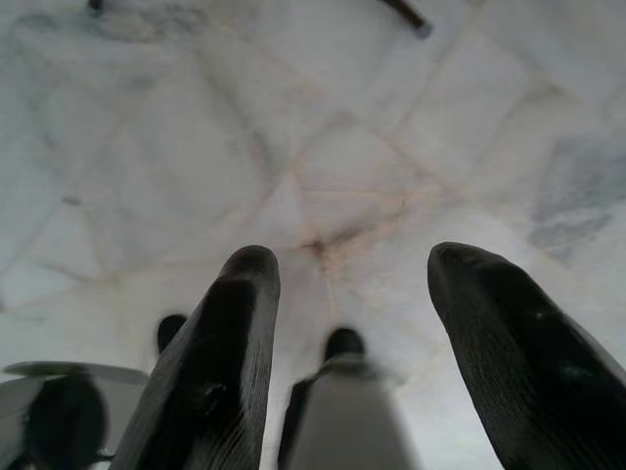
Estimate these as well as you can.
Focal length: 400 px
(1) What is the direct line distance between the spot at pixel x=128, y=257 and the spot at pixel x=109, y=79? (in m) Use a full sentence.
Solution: The real-world distance between the spot at pixel x=128, y=257 and the spot at pixel x=109, y=79 is approximately 0.386 meters.
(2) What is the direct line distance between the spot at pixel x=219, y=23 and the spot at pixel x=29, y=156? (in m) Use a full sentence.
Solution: The real-world distance between the spot at pixel x=219, y=23 and the spot at pixel x=29, y=156 is approximately 0.466 meters.
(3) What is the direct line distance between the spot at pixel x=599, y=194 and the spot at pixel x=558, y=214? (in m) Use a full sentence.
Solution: The real-world distance between the spot at pixel x=599, y=194 and the spot at pixel x=558, y=214 is approximately 0.076 meters.
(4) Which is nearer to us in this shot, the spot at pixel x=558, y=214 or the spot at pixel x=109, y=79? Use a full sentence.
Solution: Of the spot at pixel x=558, y=214 and the spot at pixel x=109, y=79, the shallower in depth is the spot at pixel x=558, y=214.
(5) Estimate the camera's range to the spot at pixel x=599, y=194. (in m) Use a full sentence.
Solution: The camera is separated from the spot at pixel x=599, y=194 by 0.655 meters.
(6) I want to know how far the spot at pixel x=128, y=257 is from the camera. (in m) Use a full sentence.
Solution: Looking through the camera, the spot at pixel x=128, y=257 is about 0.696 meters away.
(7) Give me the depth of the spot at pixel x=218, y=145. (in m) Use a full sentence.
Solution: The distance between the lens and the spot at pixel x=218, y=145 is 0.710 meters.
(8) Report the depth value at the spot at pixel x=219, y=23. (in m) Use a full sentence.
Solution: The spot at pixel x=219, y=23 is at a depth of 0.748 meters.
